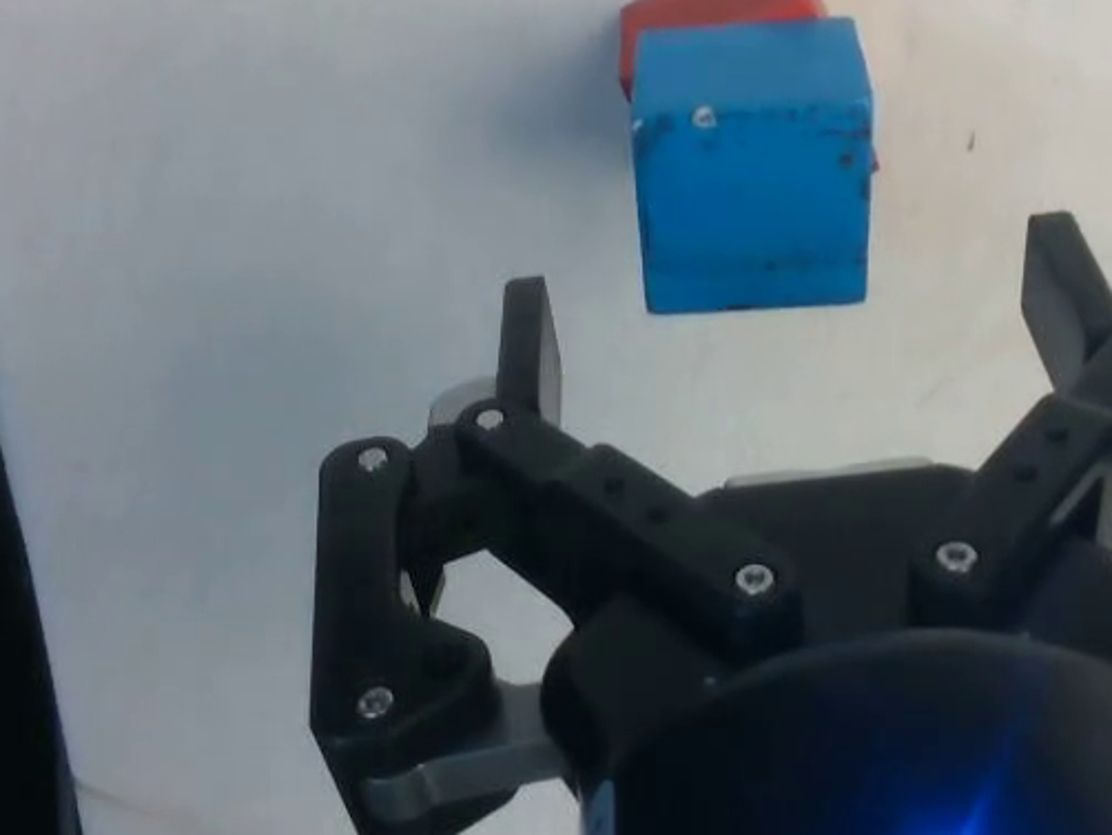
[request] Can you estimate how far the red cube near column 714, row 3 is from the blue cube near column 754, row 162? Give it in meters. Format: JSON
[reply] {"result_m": 0.073}
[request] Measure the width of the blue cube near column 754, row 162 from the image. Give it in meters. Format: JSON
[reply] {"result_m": 0.049}
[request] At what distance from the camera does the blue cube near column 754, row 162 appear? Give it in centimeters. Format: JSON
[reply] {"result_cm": 27.8}
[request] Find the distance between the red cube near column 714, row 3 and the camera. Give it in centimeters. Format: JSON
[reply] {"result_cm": 33.0}
